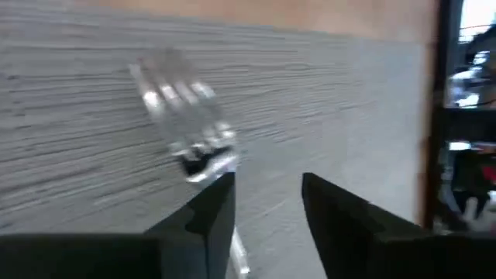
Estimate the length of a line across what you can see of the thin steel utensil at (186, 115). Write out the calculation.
Actual size ≈ 3.6 cm
Opposite edges: (159, 131), (216, 99)
Size in the image = √((216 - 159)² + (131 - 99)²) = 65 px
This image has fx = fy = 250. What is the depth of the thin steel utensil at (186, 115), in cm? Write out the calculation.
Distance = focal length × actual size / size in the image = 250 × 3.6 / 65 = 13.8 cm
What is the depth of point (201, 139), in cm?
13.9
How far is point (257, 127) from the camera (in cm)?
16.7
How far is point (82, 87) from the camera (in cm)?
10.1
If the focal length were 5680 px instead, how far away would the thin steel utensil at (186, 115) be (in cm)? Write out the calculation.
Distance = focal length × actual size / size in the image = 5680 × 3.6 / 65 = 314.6 cm
